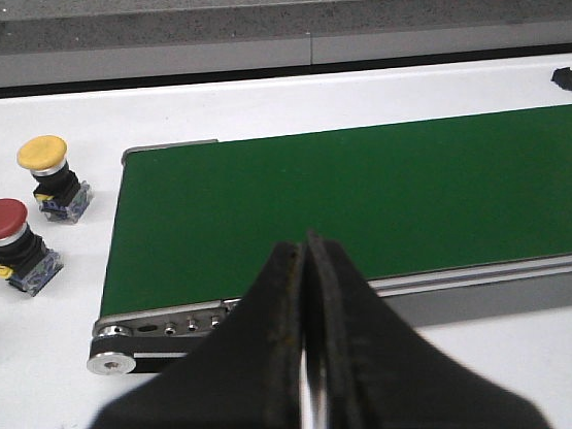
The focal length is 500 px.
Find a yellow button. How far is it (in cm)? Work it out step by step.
Pixel: (44, 151)
Endpoints: (18, 152), (65, 152)
Size in the image = 65 - 18 = 47 px
True size ~ 3.8 cm
Depth = focal length * true size / size in the image = 500 * 3.8 / 47 = 40.4 cm
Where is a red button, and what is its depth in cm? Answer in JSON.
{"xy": [0, 218], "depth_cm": 36.4}
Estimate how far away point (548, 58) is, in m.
0.63
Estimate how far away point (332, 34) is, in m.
0.59
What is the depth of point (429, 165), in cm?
40.5
